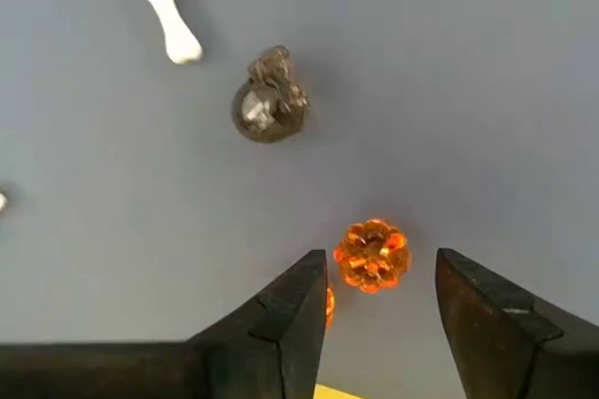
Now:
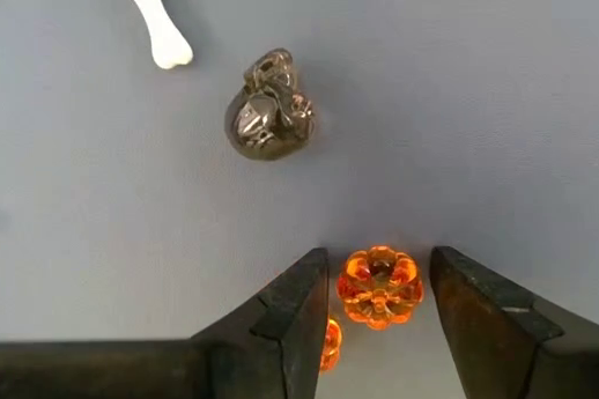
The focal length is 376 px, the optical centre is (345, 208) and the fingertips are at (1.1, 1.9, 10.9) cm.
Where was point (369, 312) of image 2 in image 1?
[362, 277]
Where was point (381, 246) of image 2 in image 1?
[375, 219]
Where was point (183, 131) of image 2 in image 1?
[195, 115]
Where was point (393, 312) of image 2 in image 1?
[383, 279]
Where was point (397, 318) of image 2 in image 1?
[386, 283]
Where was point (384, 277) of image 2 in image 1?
[377, 246]
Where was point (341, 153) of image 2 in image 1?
[330, 135]
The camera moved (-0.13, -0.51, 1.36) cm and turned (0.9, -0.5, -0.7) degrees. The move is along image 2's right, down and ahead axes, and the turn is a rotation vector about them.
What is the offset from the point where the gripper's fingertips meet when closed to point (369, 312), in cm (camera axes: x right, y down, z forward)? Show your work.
Match in image 1: (362, 277)
Lens distortion: small
Without the rotation = (362, 277) rotated by (-0.9, 0.5, 0.7) degrees = (364, 283)
Disparity in y = 283 - 312 = -29 px
Pixels from centre = 283 - 208 = 75 px
Depth = (focal length × move down - pixels from centre × move ahead) / disparity = (376 × (-0.51) - 75 × 1.36) / (-29) = (-191.76 - 102) / (-29) = -293.76 / (-29) = 10.1 cm
Right of the camera = (x - centre x) × depth / focal length = (369 - 345) × 10.1 / 376 = 0.6 cm
Down from the camera = (y - centre y) × depth / focal length = (312 - 208) × 10.1 / 376 = 2.8 cm
From the fingertips = (right, down, depth) - fingertips = (0.6, 2.8, 10.1) - (1.1, 1.9, 10.9) = (-0.5, 0.9, -0.8) cm
Would closing now pinch that exact spot? yes
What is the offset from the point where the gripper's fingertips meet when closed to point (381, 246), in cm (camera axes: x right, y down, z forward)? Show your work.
Match in image 1: (375, 219)
Lens distortion: small
Without the rotation = (375, 219) rotated by (-0.9, 0.5, 0.7) degrees = (378, 225)
Disparity in y = 225 - 246 = -21 px
Pixels from centre = 225 - 208 = 17 px
Depth = (focal length × move down - pixels from centre × move ahead) / disparity = (376 × (-0.51) - 17 × 1.36) / (-21) = (-191.76 - 23.12) / (-21) = -214.88 / (-21) = 10.2 cm
Right of the camera = (x - centre x) × depth / focal length = (381 - 345) × 10.2 / 376 = 1.0 cm
Down from the camera = (y - centre y) × depth / focal length = (246 - 208) × 10.2 / 376 = 1.0 cm
From the fingertips = (right, down, depth) - fingertips = (1.0, 1.0, 10.2) - (1.1, 1.9, 10.9) = (-0.1, -0.9, -0.7) cm
Would closing now pinch that exact spot? maybe
